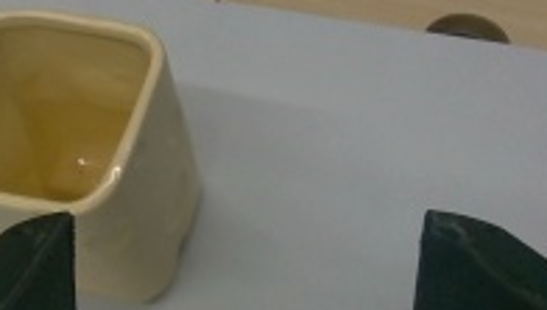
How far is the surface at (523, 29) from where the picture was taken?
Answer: 15.5 inches.
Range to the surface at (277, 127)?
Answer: 13.3 inches.
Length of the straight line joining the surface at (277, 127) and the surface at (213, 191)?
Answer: 2.0 inches.
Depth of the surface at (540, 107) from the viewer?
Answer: 13.2 inches.
